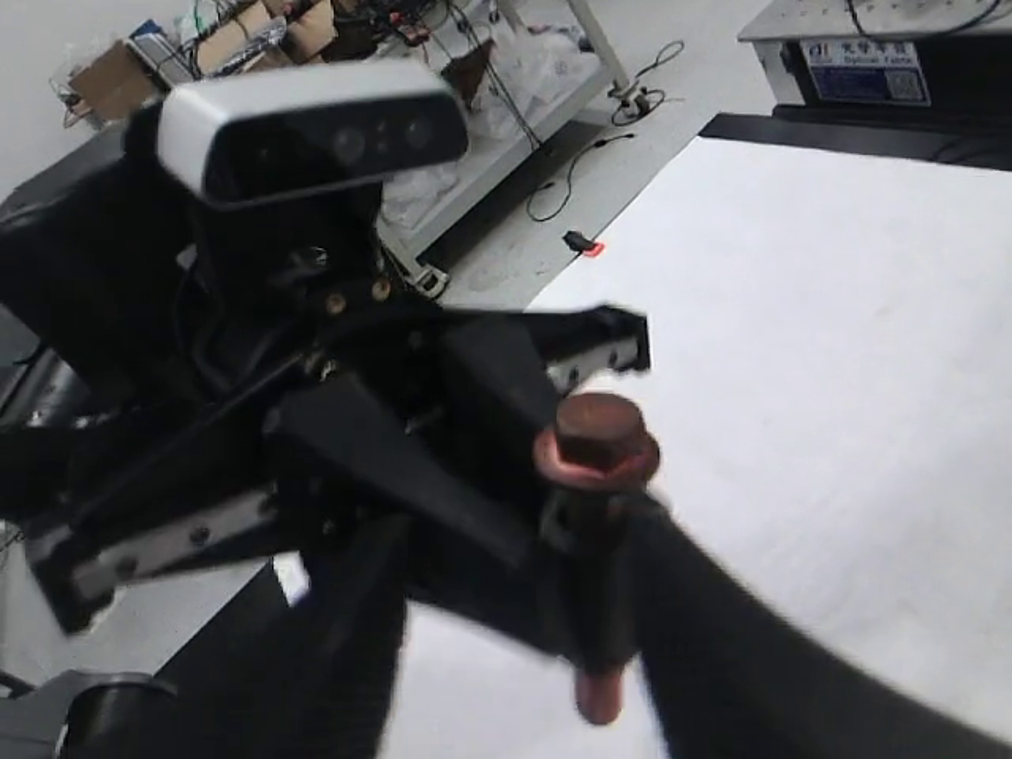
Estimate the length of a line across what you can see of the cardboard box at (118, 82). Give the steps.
True size ≈ 29.0 cm
Opposite edges: (91, 105), (141, 65)
Size in pixels = sqrt((141 - 91)^2 + (105 - 65)^2) = 64 px
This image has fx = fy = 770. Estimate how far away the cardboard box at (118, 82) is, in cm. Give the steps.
Depth = focal length * true size / size in pixels = 770 * 29.0 / 64 = 348.9 cm
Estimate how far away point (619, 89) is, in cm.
289.6
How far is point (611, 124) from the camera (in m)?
2.828
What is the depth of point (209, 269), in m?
0.181
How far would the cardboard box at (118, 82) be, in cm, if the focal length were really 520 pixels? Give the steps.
Depth = focal length * true size / size in pixels = 520 * 29.0 / 64 = 235.6 cm
